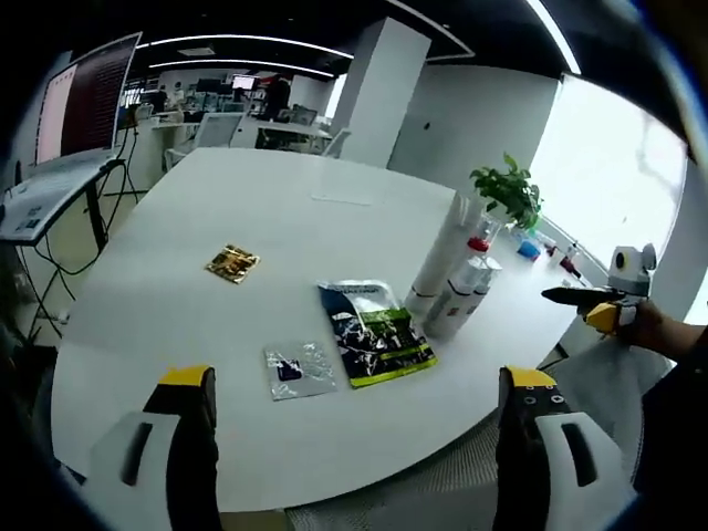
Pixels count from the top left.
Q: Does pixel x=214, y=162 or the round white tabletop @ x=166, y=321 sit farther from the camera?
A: Pixel x=214, y=162 is further.
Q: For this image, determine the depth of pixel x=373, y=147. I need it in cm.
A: The depth is 293.0 centimetres.
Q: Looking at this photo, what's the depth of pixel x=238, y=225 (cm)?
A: Somewhere near 38.7 centimetres.
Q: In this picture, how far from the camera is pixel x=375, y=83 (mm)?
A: The depth is 2323 millimetres.
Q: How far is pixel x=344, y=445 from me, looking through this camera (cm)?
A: Close to 16.3 centimetres.
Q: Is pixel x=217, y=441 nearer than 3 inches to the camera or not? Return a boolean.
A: false
